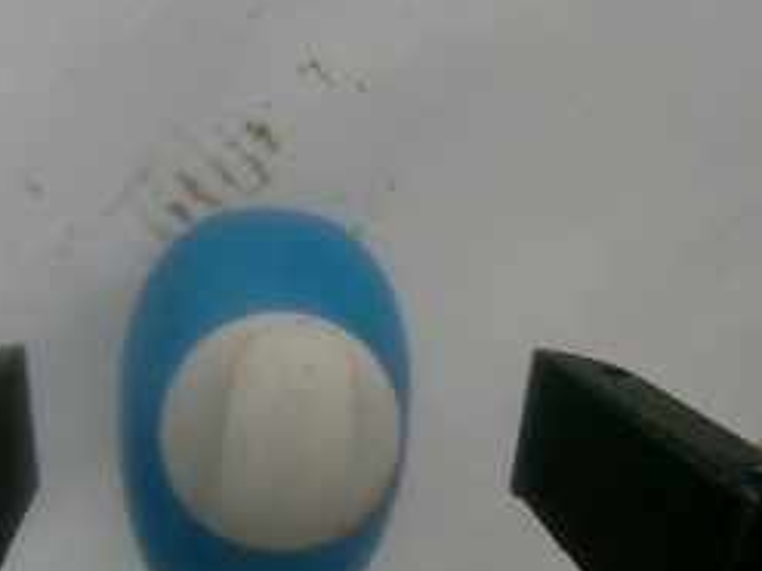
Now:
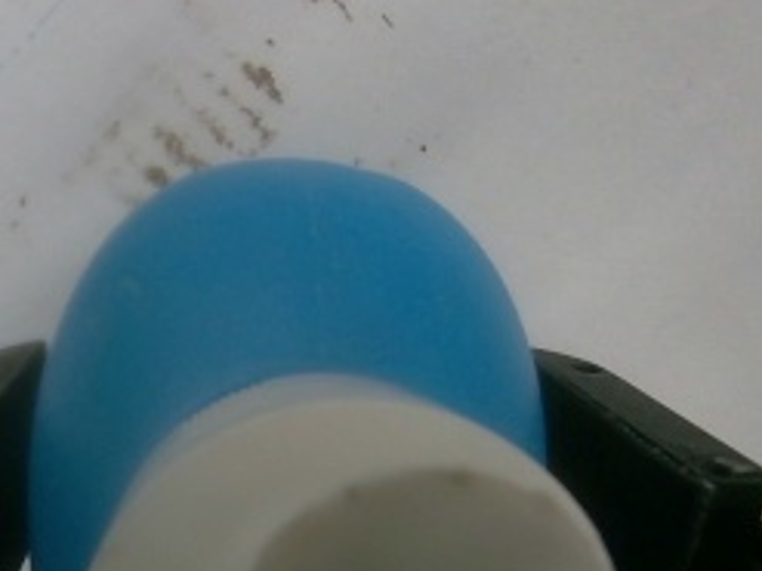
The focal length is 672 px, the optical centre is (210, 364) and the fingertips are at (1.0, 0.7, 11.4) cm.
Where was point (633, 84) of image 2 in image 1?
[561, 133]
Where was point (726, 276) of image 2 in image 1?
[643, 287]
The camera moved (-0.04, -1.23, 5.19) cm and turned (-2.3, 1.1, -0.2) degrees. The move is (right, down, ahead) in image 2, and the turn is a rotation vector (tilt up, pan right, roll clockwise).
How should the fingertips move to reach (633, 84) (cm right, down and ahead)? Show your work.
Same point in image 1: (561, 133)
Lens distortion: small
With the camera's turn undone = (561, 133) rotated by (2.3, -1.1, 0.2) degrees = (551, 106)
Shift in x = 551 - 633 = -82 px
Pixels from centre = 551 - 210 = 341 px
Depth = (focal length * move right - pixels from centre * move ahead) / shift = (672 * (-0.04) - 341 * 5.19) / (-82) = (-26.88 - 1769.79) / (-82) = -1796.67 / (-82) = 21.9 cm
Right of the camera ~ 13.9 cm
Down from the camera ~ -9.3 cm
From the fingertips = (right, down, depth) - fingertips = (13.9, -9.3, 21.9) - (1.0, 0.7, 11.4) = (12.9, -10.0, 10.5) cm
If I closed now, would that point be between the fingertips? no
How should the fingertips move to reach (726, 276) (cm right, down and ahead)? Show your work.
Same point in image 1: (643, 287)
Lens distortion: small
With the camera's turn undone = (643, 287) rotated by (2.3, -1.1, 0.2) degrees = (628, 262)
Shift in x = 628 - 726 = -98 px
Pixels from centre = 628 - 210 = 418 px
Depth = (focal length * move right - pixels from centre * move ahead) / shift = (672 * (-0.04) - 418 * 5.19) / (-98) = (-26.88 - 2169.42) / (-98) = -2196.3 / (-98) = 22.4 cm
Right of the camera ~ 17.4 cm
Down from the camera ~ -3.0 cm
From the fingertips = (right, down, depth) - fingertips = (17.4, -3.0, 22.4) - (1.0, 0.7, 11.4) = (16.4, -3.7, 11.0) cm
If I closed now, would that point be between the fingertips? no
